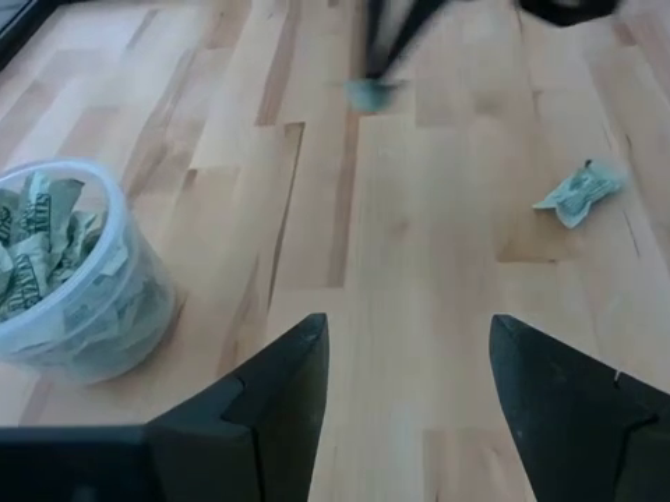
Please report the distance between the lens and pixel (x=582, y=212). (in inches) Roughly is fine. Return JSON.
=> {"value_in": 10}
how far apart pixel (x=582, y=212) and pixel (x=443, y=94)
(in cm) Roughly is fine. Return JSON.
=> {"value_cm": 15}
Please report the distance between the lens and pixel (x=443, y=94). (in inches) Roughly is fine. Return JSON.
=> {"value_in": 14}
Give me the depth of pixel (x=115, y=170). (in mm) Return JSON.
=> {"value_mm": 371}
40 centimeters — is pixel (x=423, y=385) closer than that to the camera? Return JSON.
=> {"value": true}
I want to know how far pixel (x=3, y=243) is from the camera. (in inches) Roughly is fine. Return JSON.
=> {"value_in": 9}
